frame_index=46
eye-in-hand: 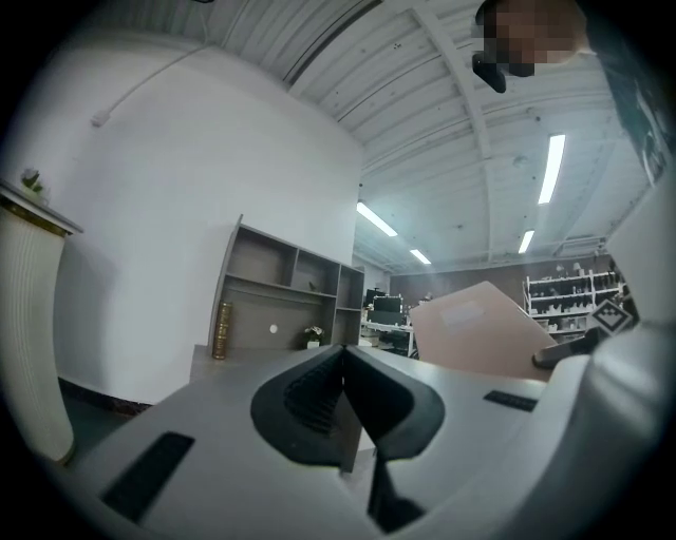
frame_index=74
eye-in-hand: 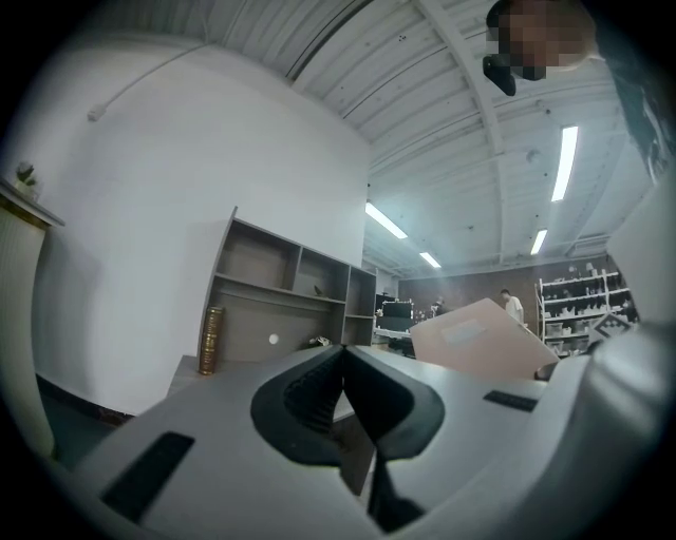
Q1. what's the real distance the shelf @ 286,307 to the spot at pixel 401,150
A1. 82.8 inches.

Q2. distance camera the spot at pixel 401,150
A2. 63.1 inches.

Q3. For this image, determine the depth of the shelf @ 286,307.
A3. 29.4 inches.

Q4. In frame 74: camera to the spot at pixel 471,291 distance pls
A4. 162.3 inches.

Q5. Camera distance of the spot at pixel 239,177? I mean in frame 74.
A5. 25.5 inches.

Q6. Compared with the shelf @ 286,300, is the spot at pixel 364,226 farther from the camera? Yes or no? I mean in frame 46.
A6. Yes.

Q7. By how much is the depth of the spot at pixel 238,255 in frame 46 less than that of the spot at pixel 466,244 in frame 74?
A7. 103.7 inches.

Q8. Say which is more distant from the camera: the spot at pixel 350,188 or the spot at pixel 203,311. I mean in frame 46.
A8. The spot at pixel 350,188.

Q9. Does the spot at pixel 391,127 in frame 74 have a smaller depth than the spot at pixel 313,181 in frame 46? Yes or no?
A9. No.

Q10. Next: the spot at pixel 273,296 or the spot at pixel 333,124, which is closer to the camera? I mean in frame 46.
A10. The spot at pixel 273,296.

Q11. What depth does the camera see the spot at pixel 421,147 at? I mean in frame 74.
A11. 59.1 inches.

